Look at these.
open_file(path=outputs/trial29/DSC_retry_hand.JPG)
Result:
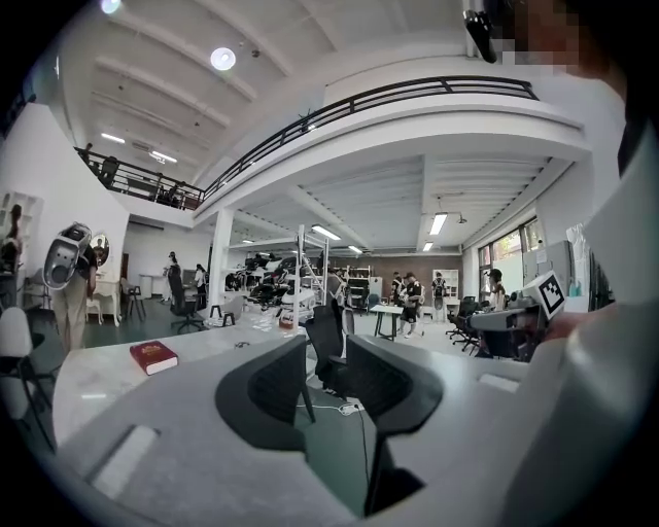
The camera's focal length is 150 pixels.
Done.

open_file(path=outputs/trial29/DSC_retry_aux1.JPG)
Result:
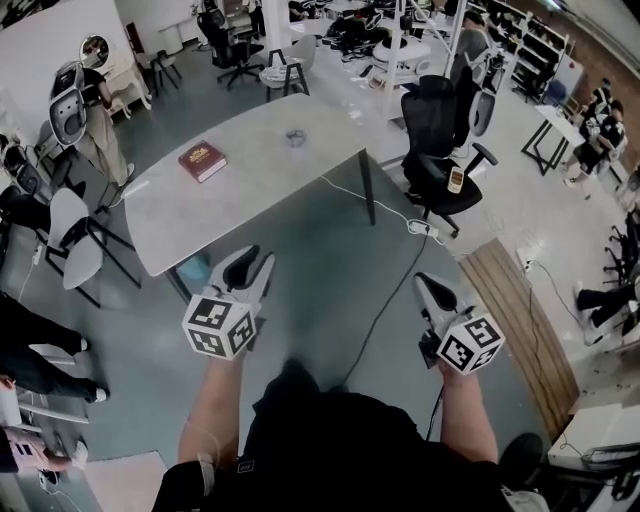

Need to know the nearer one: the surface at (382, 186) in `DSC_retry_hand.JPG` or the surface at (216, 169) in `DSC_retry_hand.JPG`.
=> the surface at (382, 186) in `DSC_retry_hand.JPG`
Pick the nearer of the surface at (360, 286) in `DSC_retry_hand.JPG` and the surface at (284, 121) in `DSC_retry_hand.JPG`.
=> the surface at (284, 121) in `DSC_retry_hand.JPG`
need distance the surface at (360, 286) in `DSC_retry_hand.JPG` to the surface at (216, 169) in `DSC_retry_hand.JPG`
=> roughly 7.14 metres
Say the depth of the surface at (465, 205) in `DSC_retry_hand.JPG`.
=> roughly 2.44 metres
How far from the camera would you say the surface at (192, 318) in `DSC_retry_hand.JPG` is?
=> roughly 2.35 metres
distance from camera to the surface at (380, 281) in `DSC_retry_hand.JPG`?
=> roughly 5.44 metres
